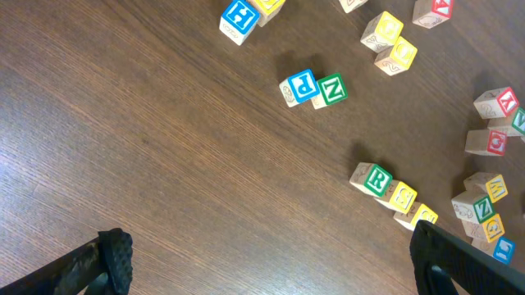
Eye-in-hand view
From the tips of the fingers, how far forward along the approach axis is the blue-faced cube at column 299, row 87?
Looks like 21.7 cm.
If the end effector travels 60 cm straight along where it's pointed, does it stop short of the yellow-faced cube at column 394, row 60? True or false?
false
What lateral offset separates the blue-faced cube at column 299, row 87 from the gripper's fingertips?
4.0 cm to the right or so.
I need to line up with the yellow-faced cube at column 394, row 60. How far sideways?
Should be 15.8 cm to the right.
